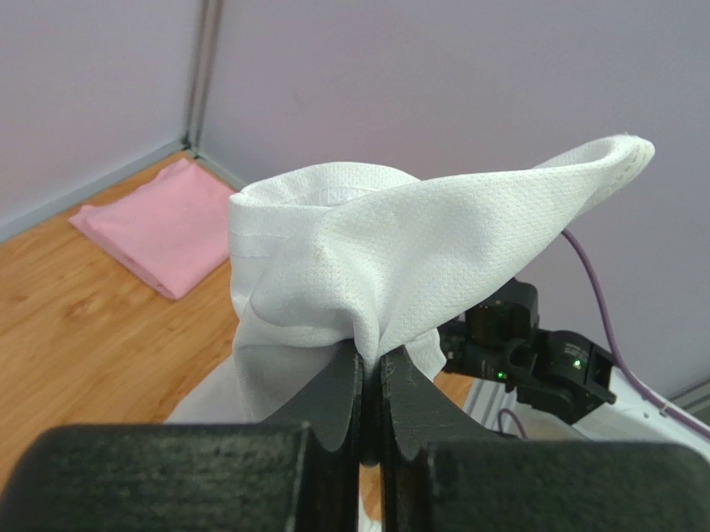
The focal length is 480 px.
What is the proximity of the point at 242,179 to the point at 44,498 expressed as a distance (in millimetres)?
1014

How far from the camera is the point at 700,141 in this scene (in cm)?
55.7

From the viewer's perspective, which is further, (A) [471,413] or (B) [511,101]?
(A) [471,413]

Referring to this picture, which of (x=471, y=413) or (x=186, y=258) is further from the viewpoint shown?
(x=471, y=413)

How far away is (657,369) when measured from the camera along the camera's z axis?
0.765 meters

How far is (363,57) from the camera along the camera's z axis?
72.2 cm

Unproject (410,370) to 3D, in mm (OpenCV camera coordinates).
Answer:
(12, 22, 102)

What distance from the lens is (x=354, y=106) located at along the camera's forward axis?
30.64 inches

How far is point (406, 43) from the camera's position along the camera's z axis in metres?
0.679

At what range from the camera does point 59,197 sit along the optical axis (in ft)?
2.546

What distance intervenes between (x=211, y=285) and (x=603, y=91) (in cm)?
62.8

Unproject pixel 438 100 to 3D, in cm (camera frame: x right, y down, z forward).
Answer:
(12.3, -24.3, 69.9)

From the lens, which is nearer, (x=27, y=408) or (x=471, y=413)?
(x=27, y=408)

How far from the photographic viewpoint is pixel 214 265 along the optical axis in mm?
781

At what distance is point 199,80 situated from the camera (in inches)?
35.00

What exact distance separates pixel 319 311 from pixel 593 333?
80.5 centimetres

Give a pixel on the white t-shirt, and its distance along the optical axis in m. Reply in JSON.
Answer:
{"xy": [384, 255], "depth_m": 0.124}

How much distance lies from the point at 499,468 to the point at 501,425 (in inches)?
33.90
